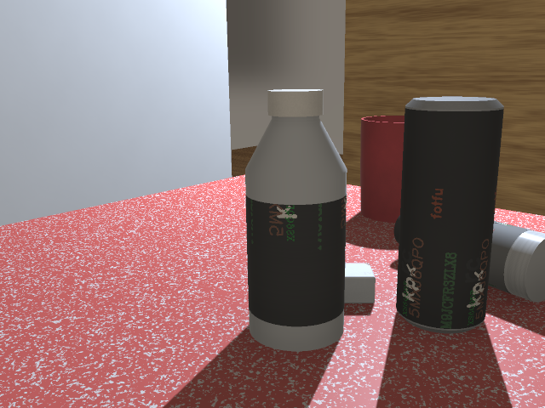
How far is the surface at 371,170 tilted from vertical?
1 deg

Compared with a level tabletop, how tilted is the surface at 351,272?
0 deg

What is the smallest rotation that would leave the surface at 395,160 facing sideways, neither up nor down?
1 deg

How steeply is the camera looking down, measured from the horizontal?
14 deg

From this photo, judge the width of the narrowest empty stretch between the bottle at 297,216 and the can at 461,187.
36 millimetres

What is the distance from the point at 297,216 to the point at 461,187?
90 millimetres

